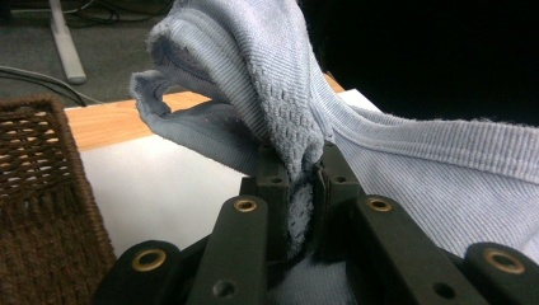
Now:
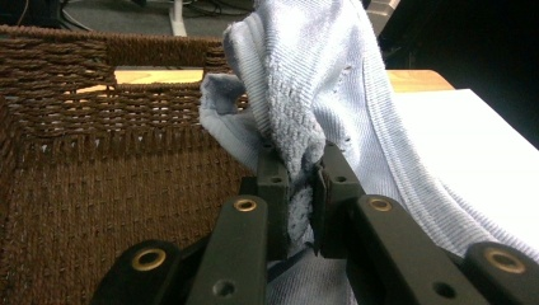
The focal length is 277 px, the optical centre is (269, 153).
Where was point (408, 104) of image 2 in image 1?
hidden
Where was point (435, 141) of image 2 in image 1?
hidden
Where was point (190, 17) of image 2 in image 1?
[79, 27]
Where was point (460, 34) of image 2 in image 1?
[357, 26]
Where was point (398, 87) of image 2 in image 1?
hidden
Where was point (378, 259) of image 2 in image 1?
on the gripper
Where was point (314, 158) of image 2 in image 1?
moved
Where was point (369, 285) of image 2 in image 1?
on the gripper
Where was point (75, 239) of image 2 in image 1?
out of view
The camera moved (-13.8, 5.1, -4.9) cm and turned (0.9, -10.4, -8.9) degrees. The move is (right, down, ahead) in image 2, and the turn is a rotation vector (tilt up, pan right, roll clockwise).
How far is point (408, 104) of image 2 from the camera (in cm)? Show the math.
Same point in image 1: hidden, so can't triangulate
Depth by eye ≈ 52.0 cm
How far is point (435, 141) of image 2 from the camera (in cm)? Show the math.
Same point in image 1: hidden, so can't triangulate
Depth by eye ≈ 46.8 cm
